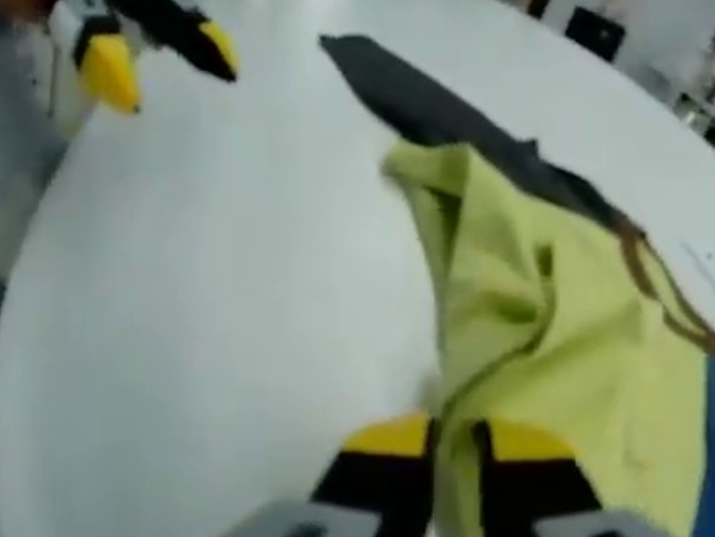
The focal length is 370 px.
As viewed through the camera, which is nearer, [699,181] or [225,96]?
[225,96]

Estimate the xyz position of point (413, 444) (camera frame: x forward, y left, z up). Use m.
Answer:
(0.090, -0.013, -0.047)

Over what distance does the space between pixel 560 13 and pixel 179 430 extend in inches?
131.91

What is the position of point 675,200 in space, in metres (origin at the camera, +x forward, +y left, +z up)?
(0.325, -0.384, 0.081)

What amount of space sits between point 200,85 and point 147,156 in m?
0.124

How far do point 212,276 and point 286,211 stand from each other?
0.205ft

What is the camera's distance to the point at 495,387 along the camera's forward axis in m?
0.145

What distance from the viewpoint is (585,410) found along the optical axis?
5.69 inches

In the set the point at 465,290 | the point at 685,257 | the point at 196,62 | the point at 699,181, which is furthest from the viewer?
the point at 699,181

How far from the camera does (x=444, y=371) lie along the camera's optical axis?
0.527ft

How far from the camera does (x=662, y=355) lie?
0.170 meters

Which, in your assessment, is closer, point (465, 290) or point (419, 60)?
point (465, 290)

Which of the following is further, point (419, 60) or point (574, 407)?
point (419, 60)

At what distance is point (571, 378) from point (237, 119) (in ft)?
0.986

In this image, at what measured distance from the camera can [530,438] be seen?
85 mm

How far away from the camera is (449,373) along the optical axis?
0.518ft

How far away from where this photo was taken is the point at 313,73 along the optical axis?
0.361m

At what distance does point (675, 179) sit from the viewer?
36.9cm

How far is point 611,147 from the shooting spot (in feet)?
1.239

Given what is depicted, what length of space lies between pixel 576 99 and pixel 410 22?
1.147ft

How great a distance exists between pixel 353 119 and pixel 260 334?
21.3 centimetres

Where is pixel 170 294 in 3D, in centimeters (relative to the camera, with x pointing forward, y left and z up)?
(17.5, 9.8, -1.4)

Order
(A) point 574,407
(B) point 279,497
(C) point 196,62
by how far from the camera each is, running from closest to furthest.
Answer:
(B) point 279,497 → (A) point 574,407 → (C) point 196,62
